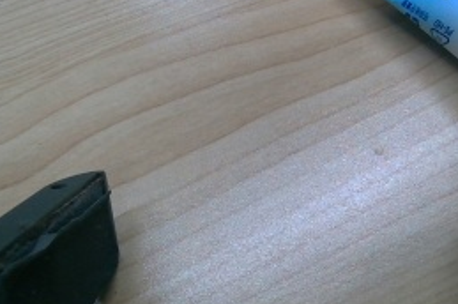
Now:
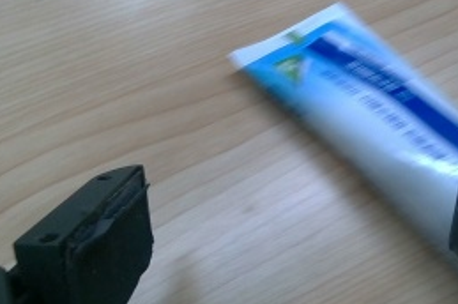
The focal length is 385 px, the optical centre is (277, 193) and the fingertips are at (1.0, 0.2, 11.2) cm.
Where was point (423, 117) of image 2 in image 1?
out of view
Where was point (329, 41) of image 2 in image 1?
out of view
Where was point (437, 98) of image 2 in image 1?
out of view
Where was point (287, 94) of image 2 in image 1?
[427, 8]
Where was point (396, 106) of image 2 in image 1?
out of view
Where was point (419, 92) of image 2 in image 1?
out of view
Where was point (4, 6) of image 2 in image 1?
out of view
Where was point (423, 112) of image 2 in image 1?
out of view
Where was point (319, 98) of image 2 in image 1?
out of view
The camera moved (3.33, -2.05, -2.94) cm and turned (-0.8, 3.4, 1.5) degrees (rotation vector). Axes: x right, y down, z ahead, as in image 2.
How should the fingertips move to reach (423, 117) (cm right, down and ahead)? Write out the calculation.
In image 1: out of view, so can't triangulate
Depth ≈ 12.9 cm
Right of the camera = (x - centre x) * depth / focal length = (423 - 277) * 12.9 / 385 = 4.9 cm
Down from the camera = (y - centre y) * depth / focal length = (117 - 193) * 12.9 / 385 = -2.5 cm
From the fingertips = (right, down, depth) - fingertips = (4.9, -2.5, 12.9) - (1.0, 0.2, 11.2) = (3.9, -2.7, 1.7) cm
Would the fingertips close on that exact spot? no
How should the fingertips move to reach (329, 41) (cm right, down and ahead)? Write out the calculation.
In image 1: out of view, so can't triangulate
Depth ≈ 15.7 cm
Right of the camera = (x - centre x) * depth / focal length = (329 - 277) * 15.7 / 385 = 2.1 cm
Down from the camera = (y - centre y) * depth / focal length = (41 - 193) * 15.7 / 385 = -6.2 cm
From the fingertips = (right, down, depth) - fingertips = (2.1, -6.2, 15.7) - (1.0, 0.2, 11.2) = (1.1, -6.4, 4.5) cm
Would the fingertips close on that exact spot? no
